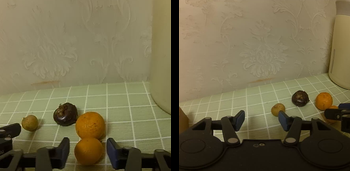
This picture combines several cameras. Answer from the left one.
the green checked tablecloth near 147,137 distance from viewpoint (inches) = 7.2
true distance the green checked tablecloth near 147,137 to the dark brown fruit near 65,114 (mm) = 122
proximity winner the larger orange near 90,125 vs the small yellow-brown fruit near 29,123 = larger orange
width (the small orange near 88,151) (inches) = 1.3
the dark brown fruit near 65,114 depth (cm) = 21.9
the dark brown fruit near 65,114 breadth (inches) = 1.5
